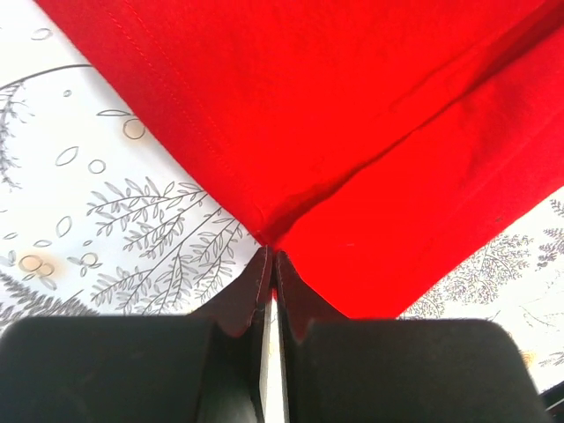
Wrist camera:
Input: In this picture, how far from the camera is the spot at column 247, row 292? (in centimetres) Return JSON.
Output: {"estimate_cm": 9.4}
Input: What's the range from the camera to the spot at column 235, row 99? (in centimetres) Return JSON.
Output: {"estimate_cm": 13.8}
Input: What depth would a depth sensor at the camera report for the spot at column 276, row 139? (in centimetres) Return JSON.
Output: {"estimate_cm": 14.9}
Input: From this vantage point, how far off is the spot at column 119, row 62? (in centimetres) Return JSON.
Output: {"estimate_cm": 12.4}
Input: Is the spot at column 468, row 26 in excess of 26 cm from the lens? Return JSON.
Output: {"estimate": false}
